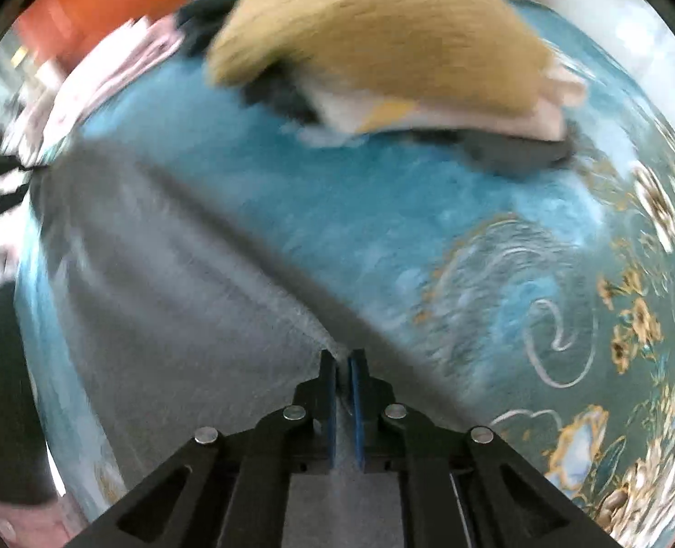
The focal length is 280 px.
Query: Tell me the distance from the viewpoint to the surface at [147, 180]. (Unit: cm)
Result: 21.5 centimeters
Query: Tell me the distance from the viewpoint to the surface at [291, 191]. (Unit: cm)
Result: 20.0 centimeters
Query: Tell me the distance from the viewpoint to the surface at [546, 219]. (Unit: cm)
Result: 18.3 centimeters
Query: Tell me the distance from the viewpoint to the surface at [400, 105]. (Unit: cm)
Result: 15.8 centimeters
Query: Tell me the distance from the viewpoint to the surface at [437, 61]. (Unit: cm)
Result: 11.4 centimeters
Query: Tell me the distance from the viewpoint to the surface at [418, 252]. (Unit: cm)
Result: 17.9 centimeters
